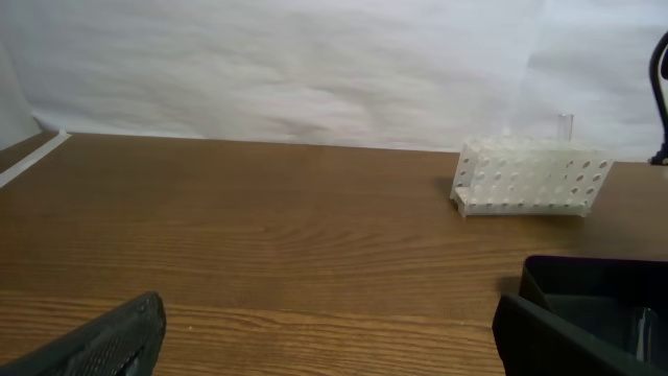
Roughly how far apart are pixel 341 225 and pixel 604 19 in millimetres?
517

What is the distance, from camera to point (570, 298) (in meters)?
0.331

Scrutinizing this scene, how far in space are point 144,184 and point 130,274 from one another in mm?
193

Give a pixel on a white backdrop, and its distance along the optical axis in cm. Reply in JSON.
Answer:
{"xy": [314, 63], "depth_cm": 57.4}

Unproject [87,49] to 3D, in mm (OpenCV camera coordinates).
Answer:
(-419, -244, 586)

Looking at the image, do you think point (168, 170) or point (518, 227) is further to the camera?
point (168, 170)

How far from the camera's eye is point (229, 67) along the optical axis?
58.6 cm

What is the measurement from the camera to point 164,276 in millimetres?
342

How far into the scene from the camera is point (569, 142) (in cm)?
45.5

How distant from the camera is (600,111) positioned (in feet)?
1.911

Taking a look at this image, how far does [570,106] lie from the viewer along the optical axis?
22.88 inches

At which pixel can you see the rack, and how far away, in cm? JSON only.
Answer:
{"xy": [532, 178], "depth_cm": 43.5}

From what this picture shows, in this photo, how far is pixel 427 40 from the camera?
54.4 centimetres

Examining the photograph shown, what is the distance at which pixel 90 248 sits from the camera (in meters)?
0.375

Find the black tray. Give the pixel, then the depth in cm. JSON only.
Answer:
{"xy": [600, 287], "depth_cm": 33.1}

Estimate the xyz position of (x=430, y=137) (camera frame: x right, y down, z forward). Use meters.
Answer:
(0.192, -0.095, 0.623)

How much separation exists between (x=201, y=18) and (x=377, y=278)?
1.619 feet

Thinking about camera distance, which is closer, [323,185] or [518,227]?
[518,227]

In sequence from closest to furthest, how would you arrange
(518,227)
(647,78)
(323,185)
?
1. (518,227)
2. (323,185)
3. (647,78)

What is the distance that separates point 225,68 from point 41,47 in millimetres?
328
